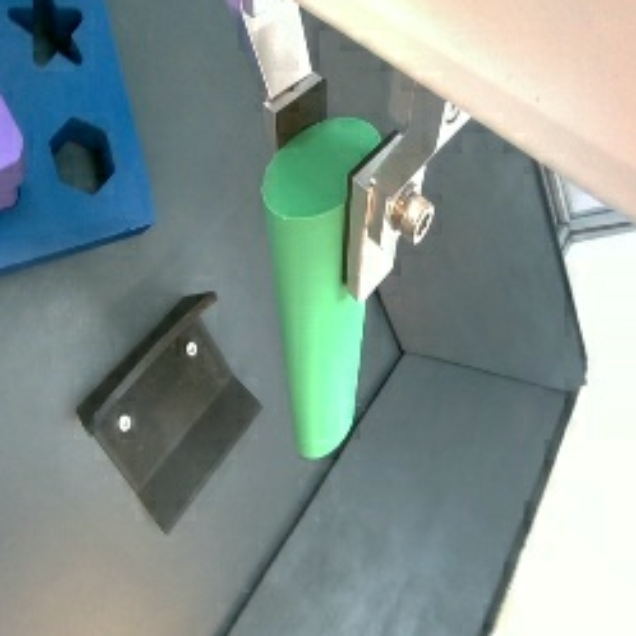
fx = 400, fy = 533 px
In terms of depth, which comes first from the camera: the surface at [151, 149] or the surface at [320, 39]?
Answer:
Looking at the surface at [151, 149] and the surface at [320, 39], what sits nearer the lens is the surface at [151, 149].
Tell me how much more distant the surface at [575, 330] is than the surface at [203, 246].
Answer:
Seen from the camera, the surface at [575, 330] lies further off than the surface at [203, 246] by about 12.9 cm.
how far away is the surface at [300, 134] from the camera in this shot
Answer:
The surface at [300, 134] lies at roughly 13.7 cm from the camera.
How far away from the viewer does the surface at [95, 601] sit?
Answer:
From the lens, the surface at [95, 601] is about 33.7 cm away.
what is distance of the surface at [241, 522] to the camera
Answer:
The z-distance from the camera to the surface at [241, 522] is 41.9 cm.
